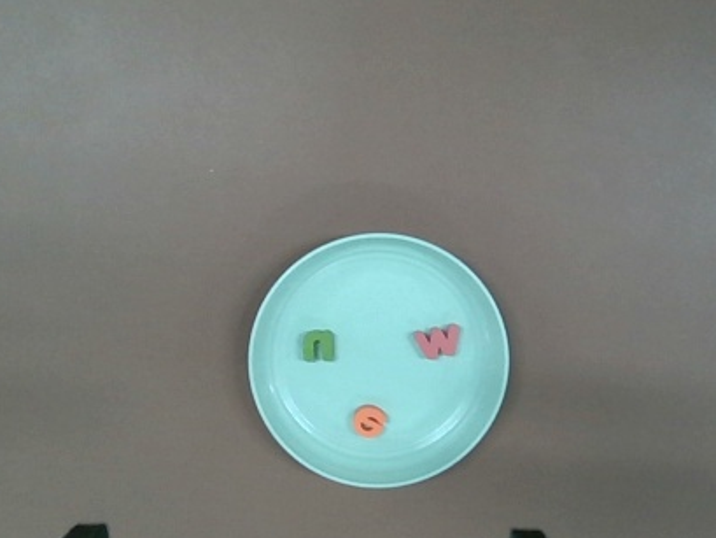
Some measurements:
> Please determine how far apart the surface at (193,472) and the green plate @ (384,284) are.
21.9 centimeters.
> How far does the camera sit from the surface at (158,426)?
54.4 centimeters.
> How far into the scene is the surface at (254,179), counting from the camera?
52.6 centimeters.
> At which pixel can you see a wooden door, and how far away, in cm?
I can't answer that: there isn't a wooden door in the photo.
